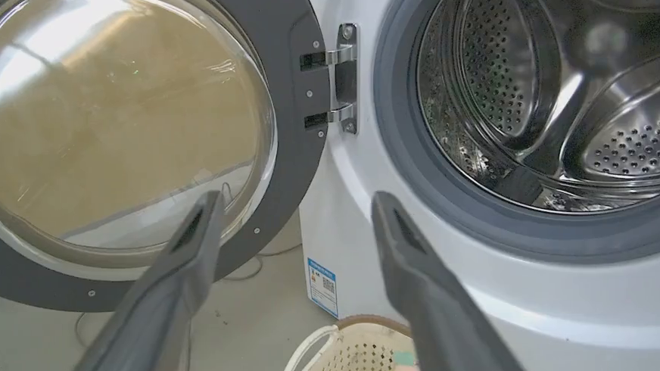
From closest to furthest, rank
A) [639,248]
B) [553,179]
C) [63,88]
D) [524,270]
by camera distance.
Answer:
1. [63,88]
2. [639,248]
3. [524,270]
4. [553,179]

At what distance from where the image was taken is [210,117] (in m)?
0.364

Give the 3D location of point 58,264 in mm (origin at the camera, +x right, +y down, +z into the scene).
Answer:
(-264, 78, 332)

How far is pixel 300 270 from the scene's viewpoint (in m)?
0.874

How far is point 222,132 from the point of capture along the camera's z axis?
0.374m

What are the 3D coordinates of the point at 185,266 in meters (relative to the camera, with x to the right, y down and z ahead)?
(-0.032, 0.018, 0.080)

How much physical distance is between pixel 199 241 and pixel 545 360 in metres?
0.474

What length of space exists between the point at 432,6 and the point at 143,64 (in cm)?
30.2

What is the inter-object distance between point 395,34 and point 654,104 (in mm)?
458

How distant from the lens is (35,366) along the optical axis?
636mm

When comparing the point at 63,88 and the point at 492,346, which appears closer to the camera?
the point at 492,346

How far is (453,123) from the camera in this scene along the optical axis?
0.767 m

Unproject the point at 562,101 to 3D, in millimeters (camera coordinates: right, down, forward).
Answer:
(402, -145, 673)

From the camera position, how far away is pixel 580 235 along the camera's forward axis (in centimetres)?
38.4

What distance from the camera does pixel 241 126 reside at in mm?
378

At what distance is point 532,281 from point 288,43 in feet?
1.228

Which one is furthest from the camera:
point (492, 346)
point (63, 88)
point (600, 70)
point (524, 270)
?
point (600, 70)

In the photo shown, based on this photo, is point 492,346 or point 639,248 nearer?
point 492,346

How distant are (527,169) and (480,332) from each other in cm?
75.3

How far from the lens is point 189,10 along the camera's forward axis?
326 mm

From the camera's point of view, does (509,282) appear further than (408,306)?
Yes

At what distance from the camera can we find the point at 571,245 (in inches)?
15.20

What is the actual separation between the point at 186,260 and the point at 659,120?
750 mm
